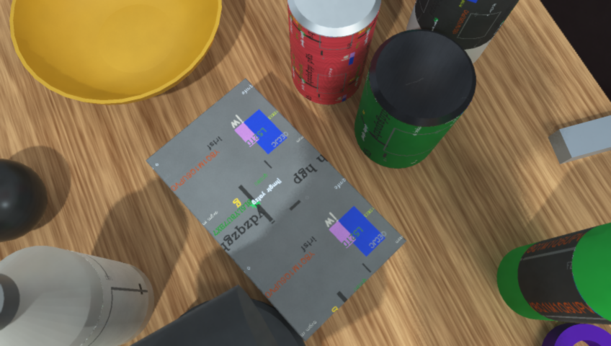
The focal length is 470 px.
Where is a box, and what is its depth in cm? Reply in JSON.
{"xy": [276, 207], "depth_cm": 34.6}
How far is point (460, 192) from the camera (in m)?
0.412
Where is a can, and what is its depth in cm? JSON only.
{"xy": [412, 96], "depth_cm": 31.6}
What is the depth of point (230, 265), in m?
0.395
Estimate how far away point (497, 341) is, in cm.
37.8
